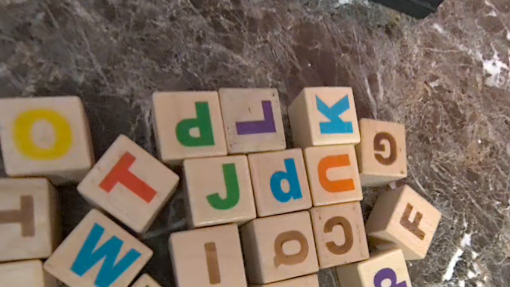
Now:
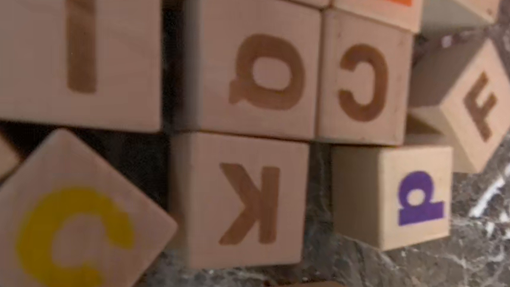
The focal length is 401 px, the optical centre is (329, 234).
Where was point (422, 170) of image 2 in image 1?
[385, 267]
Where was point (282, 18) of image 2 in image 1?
[291, 221]
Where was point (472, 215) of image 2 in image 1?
[445, 279]
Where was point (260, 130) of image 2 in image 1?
[291, 275]
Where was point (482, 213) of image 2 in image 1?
[452, 276]
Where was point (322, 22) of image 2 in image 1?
[310, 215]
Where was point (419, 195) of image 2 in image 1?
[387, 281]
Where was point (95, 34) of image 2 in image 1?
[217, 258]
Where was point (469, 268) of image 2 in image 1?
out of view
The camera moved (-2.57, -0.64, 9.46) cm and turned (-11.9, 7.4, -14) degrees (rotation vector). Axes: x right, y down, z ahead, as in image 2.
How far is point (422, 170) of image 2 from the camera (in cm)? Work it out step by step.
Match in image 1: (385, 267)
Lens distortion: small
Corrected for the turn = (385, 267) rotated by (11.9, -7.4, 14) degrees = (334, 190)
Parallax in x = 334 − 422 = -88 px
Pixels from centre = 334 − 329 = 5 px
Depth = (focal length × move right − pixels from centre × move ahead) ÷ parallax = (401 × (-2.57) − 5 × 9.46) ÷ (-88) = (-1030.57 − 47.3) ÷ (-88) = -1077.87 ÷ (-88) = 12.2 cm
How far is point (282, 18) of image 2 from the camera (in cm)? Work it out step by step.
Match in image 1: (291, 221)
Lens distortion: small, but non-square pixels can throw off triangulation
Depth by eye ≈ 9.4 cm
